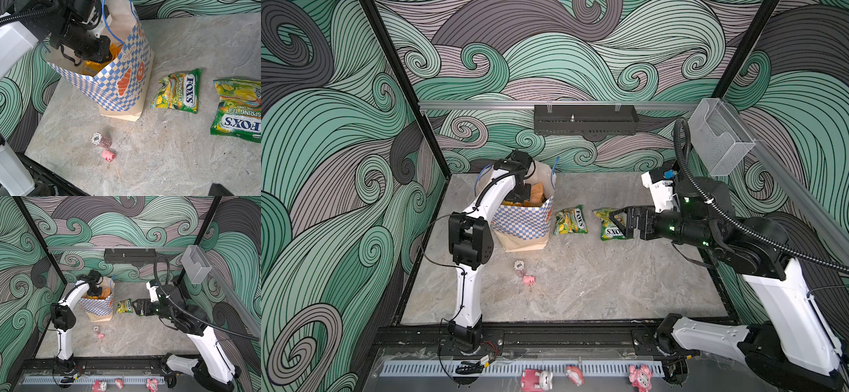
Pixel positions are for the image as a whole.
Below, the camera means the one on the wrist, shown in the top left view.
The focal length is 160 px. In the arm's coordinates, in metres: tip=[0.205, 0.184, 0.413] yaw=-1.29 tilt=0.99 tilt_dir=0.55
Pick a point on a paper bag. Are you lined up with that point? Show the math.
Paper bag: pixel (123, 89)
Spot straight below the gripper: (185, 189)
Gap right in the picture ≈ -0.103 m
Gap up in the picture ≈ 0.217 m
Picture right, in the arm's axes = (cos(yaw), sin(yaw)) = (cos(-1.29), sin(-1.29)) = (0.277, -0.961)
Picture up, in the arm's axes = (-sin(yaw), cos(yaw)) = (0.961, 0.277)
Move = gap right × picture right + gap up × picture up = -0.103 × (0.277, -0.961) + 0.217 × (0.961, 0.277) = (0.180, 0.159) m
New position = tip + move = (0.205, 0.184) + (0.180, 0.159) = (0.385, 0.343) m
Length of the move = √(0.180² + 0.159²) = 0.240 m
Lined up (within 0.02 m)? 0.240 ≥ 0.02, so no
